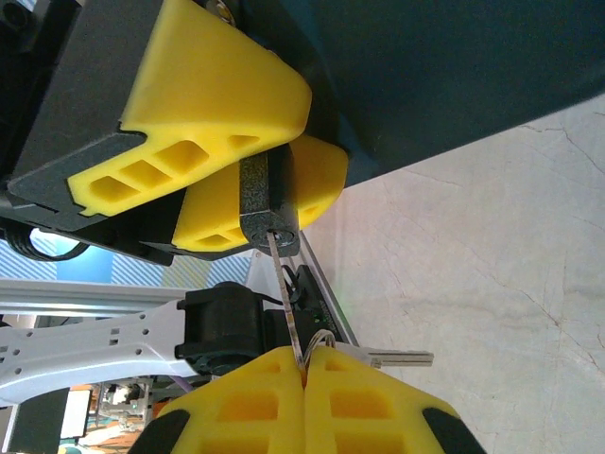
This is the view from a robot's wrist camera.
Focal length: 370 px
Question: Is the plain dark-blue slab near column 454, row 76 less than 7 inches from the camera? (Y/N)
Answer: Y

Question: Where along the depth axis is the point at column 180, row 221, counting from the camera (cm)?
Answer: Roughly 12.4 centimeters.

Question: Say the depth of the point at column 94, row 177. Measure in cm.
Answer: Estimated at 8.6 centimeters.

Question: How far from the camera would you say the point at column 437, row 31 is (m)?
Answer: It's 0.068 meters away.

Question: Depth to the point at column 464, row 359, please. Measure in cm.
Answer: The point at column 464, row 359 sits about 24.1 centimeters away.

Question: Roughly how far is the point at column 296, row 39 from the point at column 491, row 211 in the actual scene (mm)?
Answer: It's about 195 millimeters.

